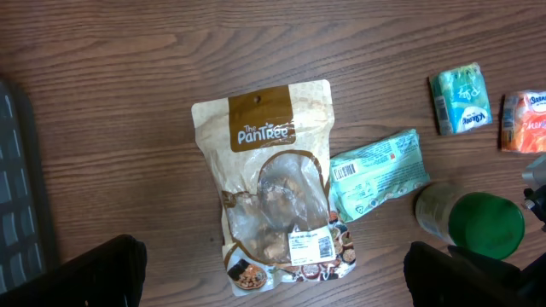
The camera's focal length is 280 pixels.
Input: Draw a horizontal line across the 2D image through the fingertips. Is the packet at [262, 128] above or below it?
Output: In the 2D image, the packet at [262, 128] is above the fingertips.
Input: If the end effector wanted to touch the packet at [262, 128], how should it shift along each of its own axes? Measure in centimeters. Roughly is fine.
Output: The fingertips will meet the packet at [262, 128] after a gripper-frame move of 1 cm to the left, 3 cm down and 20 cm forward.
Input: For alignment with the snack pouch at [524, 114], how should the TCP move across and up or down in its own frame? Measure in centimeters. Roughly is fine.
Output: The gripper should go 30 cm to the right and 3 cm down.
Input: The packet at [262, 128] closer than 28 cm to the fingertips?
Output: yes
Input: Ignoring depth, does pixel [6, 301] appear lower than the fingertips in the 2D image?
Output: Yes.
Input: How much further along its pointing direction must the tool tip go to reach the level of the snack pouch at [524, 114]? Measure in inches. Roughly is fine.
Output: Something like 10 in.
